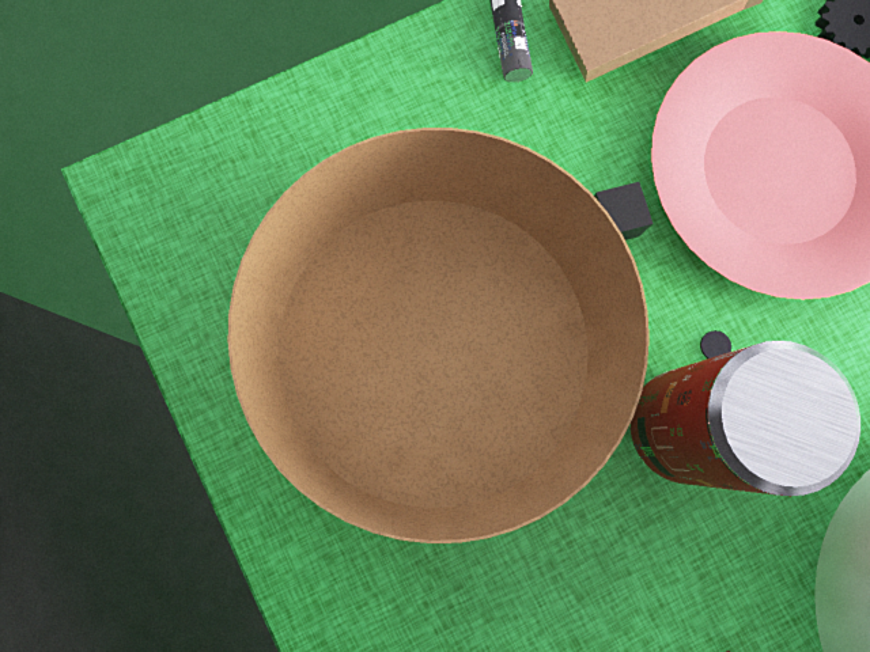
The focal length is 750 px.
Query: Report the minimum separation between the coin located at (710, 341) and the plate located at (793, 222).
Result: approx. 30mm
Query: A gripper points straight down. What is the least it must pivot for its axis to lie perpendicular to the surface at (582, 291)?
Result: approx. 78°
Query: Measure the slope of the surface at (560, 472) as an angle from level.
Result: approx. 83°
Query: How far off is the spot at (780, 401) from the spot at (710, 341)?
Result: approx. 129mm
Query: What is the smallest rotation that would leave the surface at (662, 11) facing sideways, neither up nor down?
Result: approx. 79°
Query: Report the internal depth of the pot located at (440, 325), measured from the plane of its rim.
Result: approx. 82mm
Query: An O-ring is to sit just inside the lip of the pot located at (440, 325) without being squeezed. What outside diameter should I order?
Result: approx. 197mm
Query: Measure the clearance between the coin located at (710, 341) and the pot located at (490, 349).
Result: approx. 65mm
